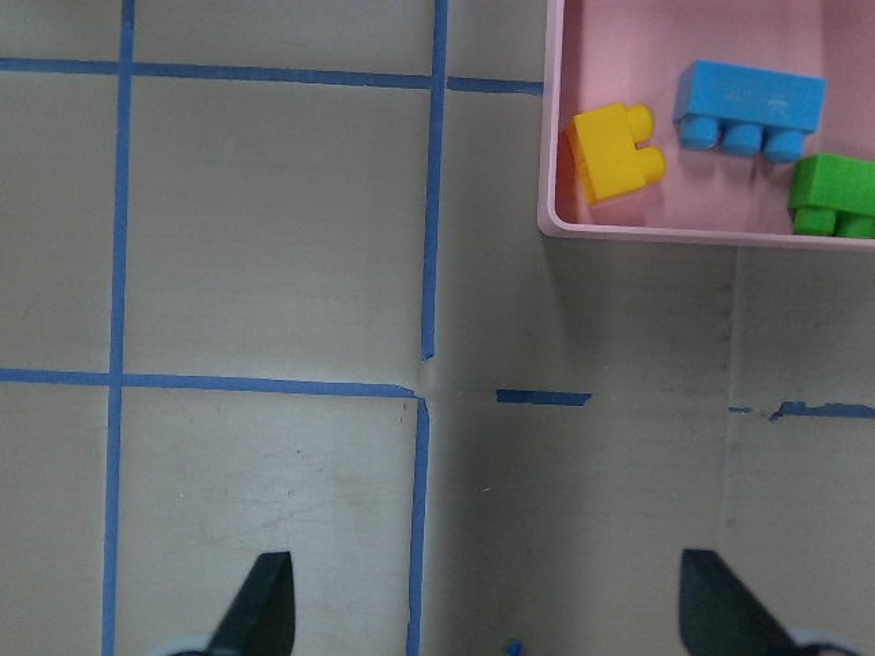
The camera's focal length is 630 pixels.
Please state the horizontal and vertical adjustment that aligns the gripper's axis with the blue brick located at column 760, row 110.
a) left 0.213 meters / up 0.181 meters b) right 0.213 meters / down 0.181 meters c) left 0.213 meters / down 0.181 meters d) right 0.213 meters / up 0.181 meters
d

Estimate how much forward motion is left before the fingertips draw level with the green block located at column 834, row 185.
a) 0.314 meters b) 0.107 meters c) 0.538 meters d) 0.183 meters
a

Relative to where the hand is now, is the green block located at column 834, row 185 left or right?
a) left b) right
b

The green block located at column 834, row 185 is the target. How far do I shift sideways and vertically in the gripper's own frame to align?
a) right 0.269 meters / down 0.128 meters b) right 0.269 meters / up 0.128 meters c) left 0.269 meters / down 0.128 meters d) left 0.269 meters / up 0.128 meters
b

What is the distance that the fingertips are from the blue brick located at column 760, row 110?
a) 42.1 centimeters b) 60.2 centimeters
a

